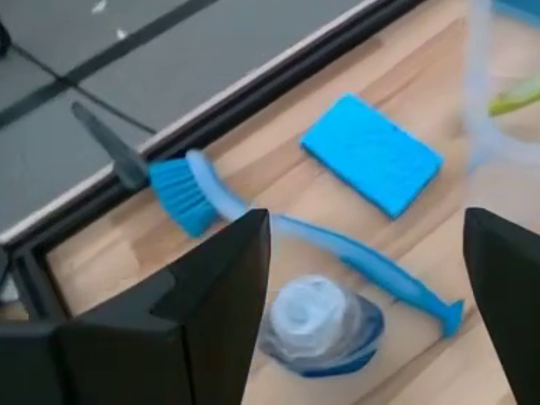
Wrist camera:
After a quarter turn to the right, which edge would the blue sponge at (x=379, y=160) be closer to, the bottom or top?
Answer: bottom
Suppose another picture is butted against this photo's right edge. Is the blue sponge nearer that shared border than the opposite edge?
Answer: yes
